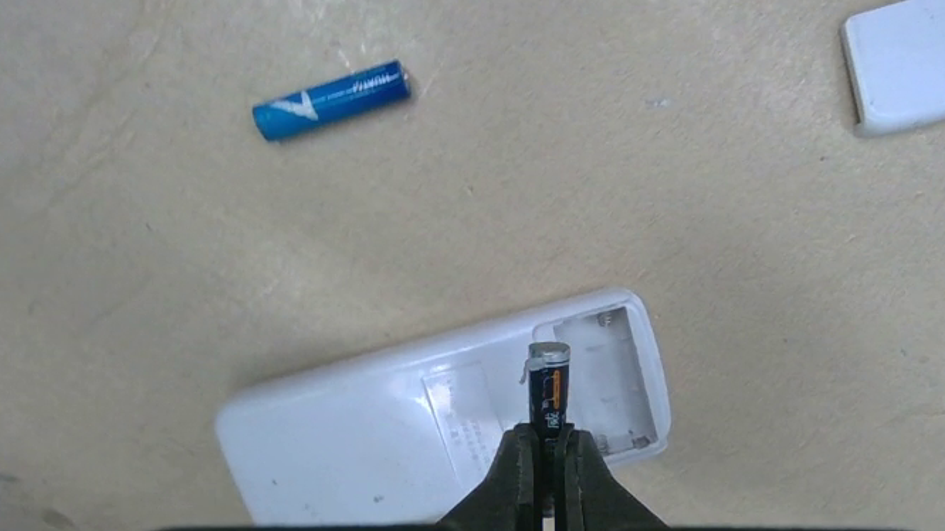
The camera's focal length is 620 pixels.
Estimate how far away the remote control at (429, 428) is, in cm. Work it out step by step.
Physical size: about 13.2 cm
Edge pixels: (236, 483), (661, 364)
Apparent size = sqrt((661 - 236)^2 + (483 - 364)^2) = 441 px
Depth = focal length * physical size / apparent size = 620 * 13.2 / 441 = 18.6 cm
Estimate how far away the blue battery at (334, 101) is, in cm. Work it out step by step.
Physical size: about 4.3 cm
Edge pixels: (258, 127), (407, 77)
Apparent size = sqrt((407 - 258)^2 + (127 - 77)^2) = 157 px
Depth = focal length * physical size / apparent size = 620 * 4.3 / 157 = 17.0 cm
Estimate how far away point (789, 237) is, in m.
0.193
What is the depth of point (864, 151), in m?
0.188
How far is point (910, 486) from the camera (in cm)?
21.9
